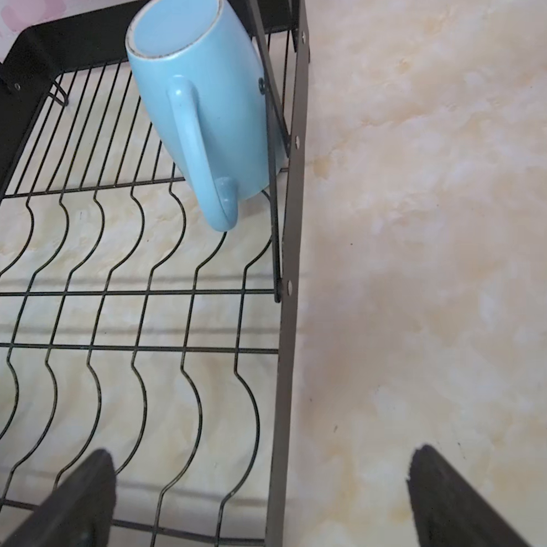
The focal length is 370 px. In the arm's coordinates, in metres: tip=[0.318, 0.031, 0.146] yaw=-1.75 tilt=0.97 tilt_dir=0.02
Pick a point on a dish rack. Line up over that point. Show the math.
Dish rack: pixel (74, 324)
Spot straight below the gripper: (322, 467)
Error right in the picture ~ -0.173 m
Error up in the picture ~ 0.085 m
Picture right, in the arm's axes = (cos(yaw), sin(yaw)) = (cos(-1.75), sin(-1.75)) = (-0.178, -0.984)
Picture up, in the arm's axes = (-sin(yaw), cos(yaw)) = (0.984, -0.178)
Move = error right * picture right + error up * picture up = -0.173 * (-0.178, -0.984) + 0.085 * (0.984, -0.178) = (0.114, 0.155) m
Target = tip + move = (0.318, 0.031) + (0.114, 0.155) = (0.432, 0.186) m
Length of the move = sqrt(0.114**2 + 0.155**2) = 0.192 m
Lined up before the move (within 0.02 m)? 0.192 >= 0.02, so no
